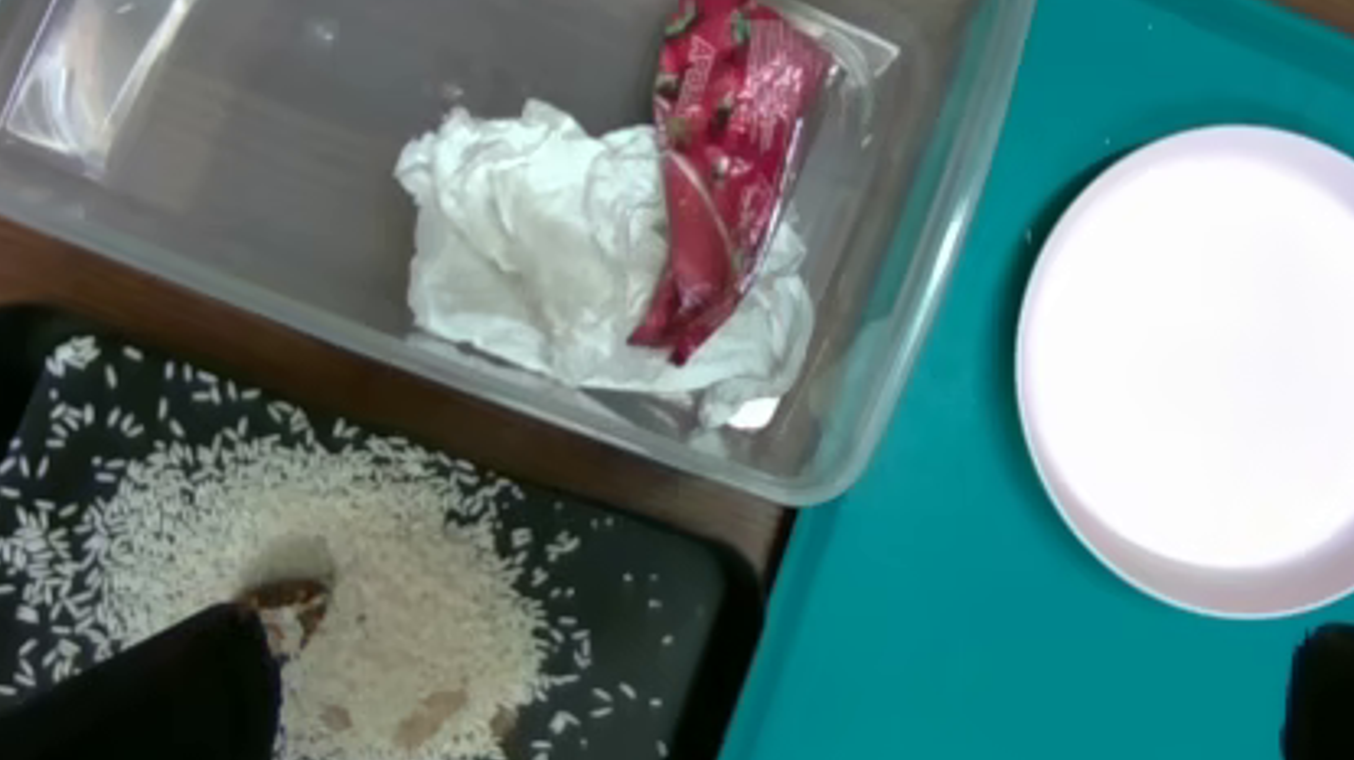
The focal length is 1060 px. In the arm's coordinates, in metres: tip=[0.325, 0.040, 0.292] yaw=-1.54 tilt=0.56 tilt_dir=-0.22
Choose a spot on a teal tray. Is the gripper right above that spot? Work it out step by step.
Teal tray: pixel (1003, 722)
Spot straight below the gripper: (659, 464)
Offset right in the image ≈ 0.133 m
Offset up in the image ≈ -0.101 m
Image right, in the arm's axes = (cos(yaw), sin(yaw)) = (cos(-1.54), sin(-1.54)) = (0.031, -1.000)
Image up, in the arm's axes = (-sin(yaw), cos(yaw)) = (1.000, 0.031)
Move = offset right * image right + offset up * image up = 0.133 * (0.031, -1.000) + (-0.101) * (1.000, 0.031) = (-0.097, -0.136) m
Target = tip + move = (0.325, 0.040) + (-0.097, -0.136) = (0.228, -0.096) m
Distance to move = sqrt((-0.097)^2 + (-0.136)^2) = 0.167 m
Lined up (within 0.02 m)? 0.167 >= 0.02, so no
